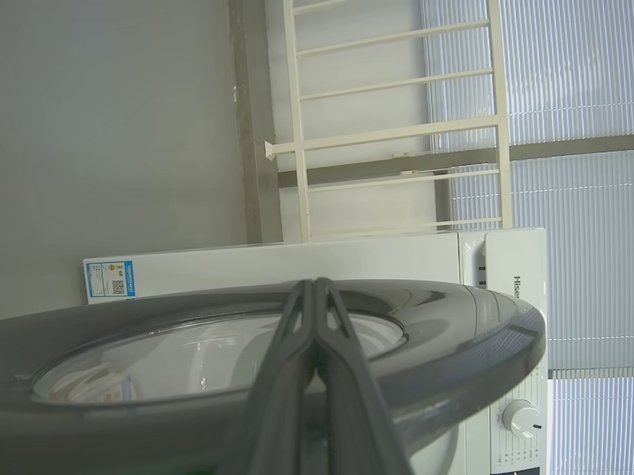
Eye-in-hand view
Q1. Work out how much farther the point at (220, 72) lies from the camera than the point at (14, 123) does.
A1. Approximately 648 millimetres.

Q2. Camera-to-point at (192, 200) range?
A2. Around 943 millimetres.

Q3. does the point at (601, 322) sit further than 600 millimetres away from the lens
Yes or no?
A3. yes

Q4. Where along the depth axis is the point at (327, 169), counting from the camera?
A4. Roughly 1175 millimetres.

